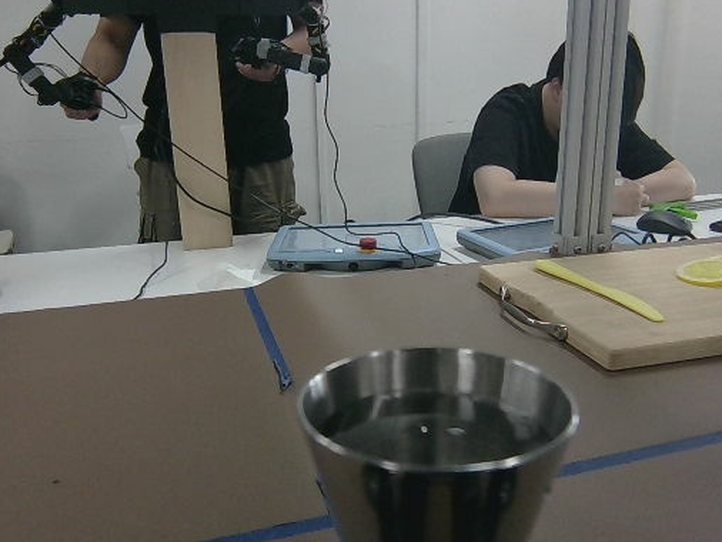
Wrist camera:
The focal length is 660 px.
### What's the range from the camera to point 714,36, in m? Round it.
approx. 2.40 meters

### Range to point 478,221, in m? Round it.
approx. 1.42 meters

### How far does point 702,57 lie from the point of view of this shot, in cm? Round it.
approx. 246 centimeters

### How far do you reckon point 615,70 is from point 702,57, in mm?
approx. 2086 millimeters

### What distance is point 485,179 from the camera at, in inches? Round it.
approx. 59 inches

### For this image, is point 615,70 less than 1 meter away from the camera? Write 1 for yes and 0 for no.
1

